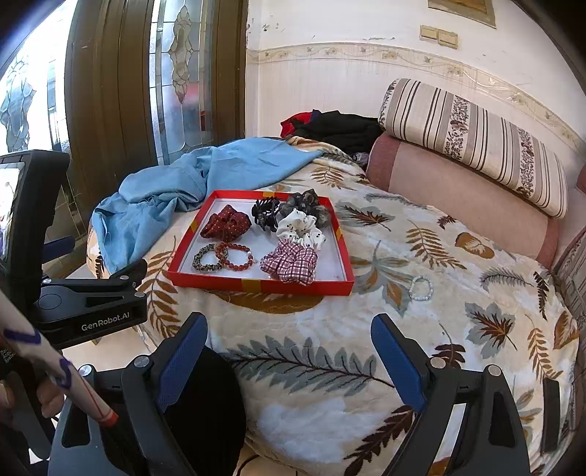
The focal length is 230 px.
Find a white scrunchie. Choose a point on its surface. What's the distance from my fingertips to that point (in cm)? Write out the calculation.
Where the fingertips would meet: at (291, 315), depth ≈ 12.9 cm
White scrunchie: at (297, 227), depth ≈ 36.4 cm
Forward = object depth - fingertip depth = 36.4 - 12.9 = 23.5 cm
Right of the fingertips ≈ 1.3 cm
Down from the fingertips ≈ -7.9 cm
Distance = sqrt(forward^2 + right^2 + down^2) = sqrt(23.5^2 + 1.3^2 + (-7.9)^2) = 24.8 cm
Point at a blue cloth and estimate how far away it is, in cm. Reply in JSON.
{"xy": [129, 220], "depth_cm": 39.2}
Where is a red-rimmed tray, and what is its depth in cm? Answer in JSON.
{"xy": [334, 266], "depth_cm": 35.6}
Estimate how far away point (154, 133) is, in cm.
82.6
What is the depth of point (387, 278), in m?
0.352
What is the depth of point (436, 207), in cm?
60.4
